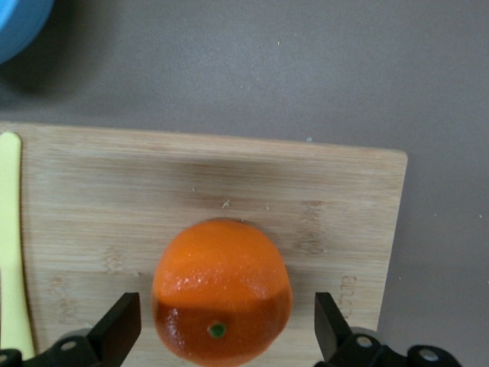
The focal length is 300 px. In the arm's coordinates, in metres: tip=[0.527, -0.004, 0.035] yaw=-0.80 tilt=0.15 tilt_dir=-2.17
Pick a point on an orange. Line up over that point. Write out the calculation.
Orange: pixel (221, 294)
Going straight down, the gripper lands at: (228, 298)
Gap right in the image ≈ -0.002 m
Gap up in the image ≈ 0.020 m
Image right, in the arm's axes = (cos(yaw), sin(yaw)) = (cos(-0.80), sin(-0.80)) = (0.697, -0.717)
Image up, in the arm's axes = (-sin(yaw), cos(yaw)) = (0.717, 0.697)
Move = gap right × image right + gap up × image up = -0.002 × (0.697, -0.717) + 0.020 × (0.717, 0.697) = (0.013, 0.015) m
New position = tip + move = (0.527, -0.004) + (0.013, 0.015) = (0.540, 0.011) m
Distance to move = √(0.013² + 0.015²) = 0.01985 m
Lined up before the move (within 0.02 m)? 0.01985 < 0.02, so yes
